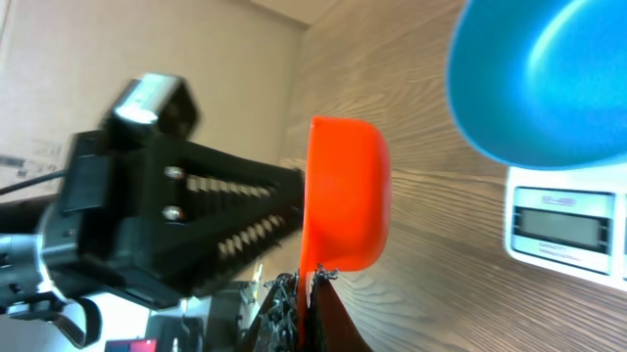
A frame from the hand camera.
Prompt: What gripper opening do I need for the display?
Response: 19 millimetres

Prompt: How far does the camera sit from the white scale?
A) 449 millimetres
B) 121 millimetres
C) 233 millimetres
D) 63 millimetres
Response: C

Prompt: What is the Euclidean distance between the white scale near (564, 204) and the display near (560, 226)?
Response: 16 millimetres

